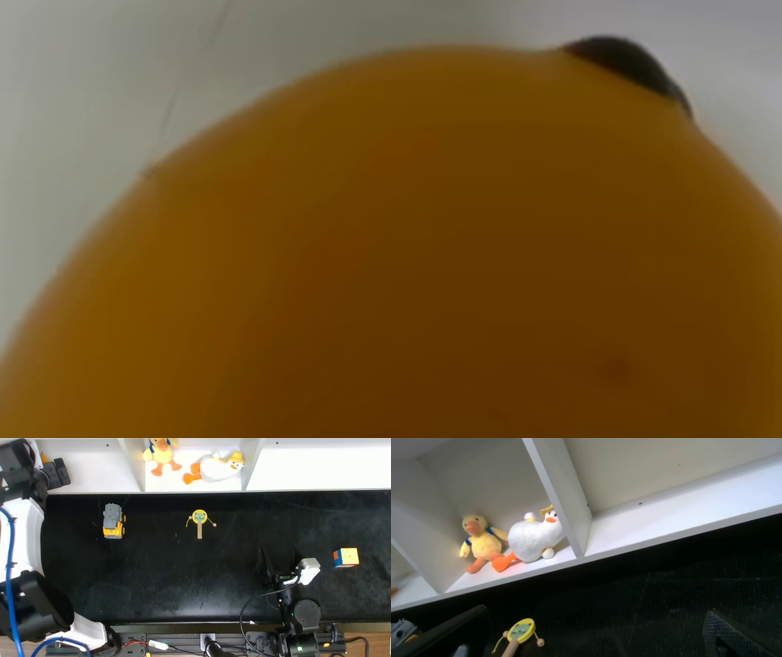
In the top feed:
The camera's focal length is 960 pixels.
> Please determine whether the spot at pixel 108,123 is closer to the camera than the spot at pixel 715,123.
nope
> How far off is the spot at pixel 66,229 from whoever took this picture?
21.5 cm
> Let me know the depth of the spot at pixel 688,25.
20.3 cm
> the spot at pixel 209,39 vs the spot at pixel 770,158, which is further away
the spot at pixel 209,39
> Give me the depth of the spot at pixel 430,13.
21.6 cm
